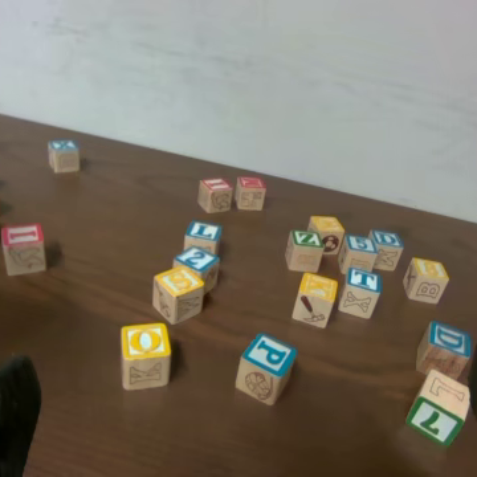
Can you tell me whether the numbered cube at (269, 357) is within 380 millimetres of the gripper's fingertips in a straight line?
Yep.
so is the green block at (436, 423) within 430 millimetres of the fingertips in a straight line or what?
Yep.
